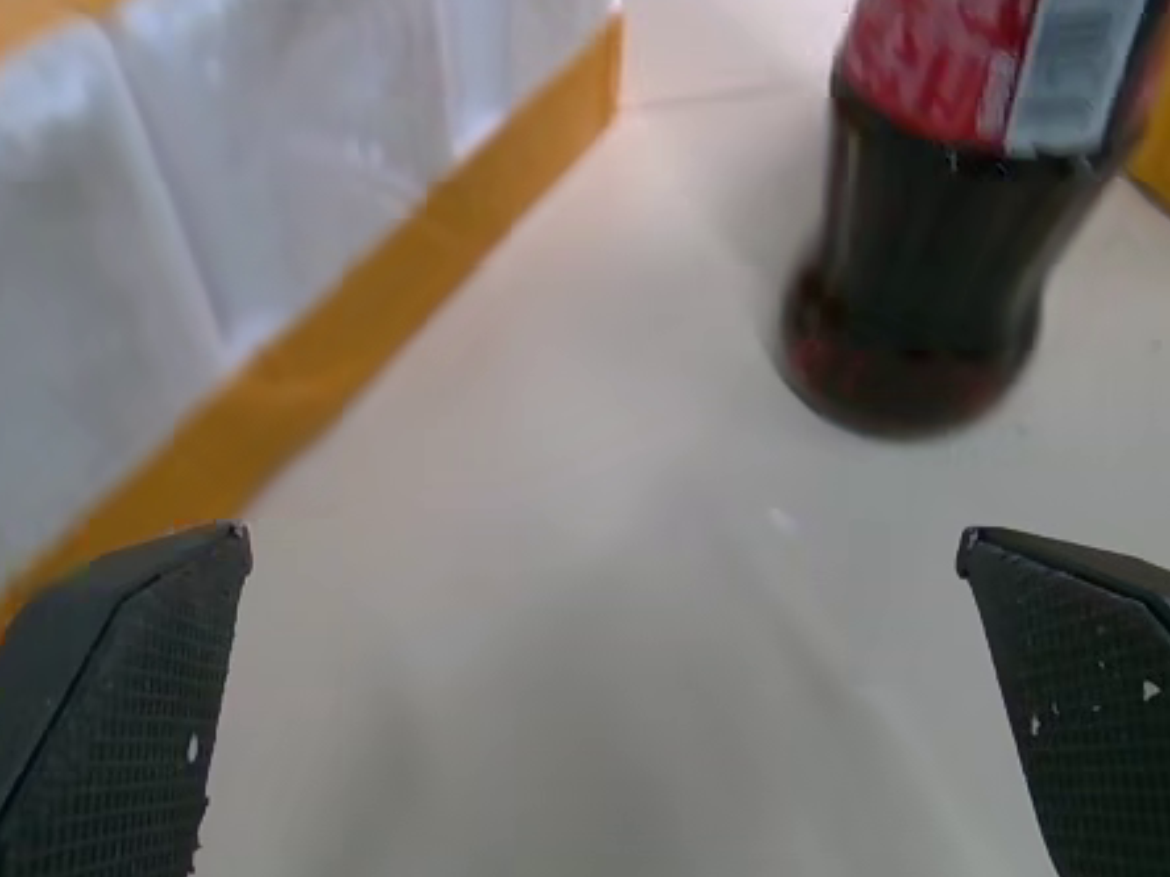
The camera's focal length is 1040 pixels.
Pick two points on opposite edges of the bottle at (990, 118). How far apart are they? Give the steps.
Actual size ≈ 5.3 cm
Endpoints: (836, 63), (1119, 164)
Apparent size = √((1119 - 836)² + (164 - 63)²) = 300 px
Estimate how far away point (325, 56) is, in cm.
19.6
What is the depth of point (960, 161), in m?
0.18
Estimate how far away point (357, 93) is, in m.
0.21
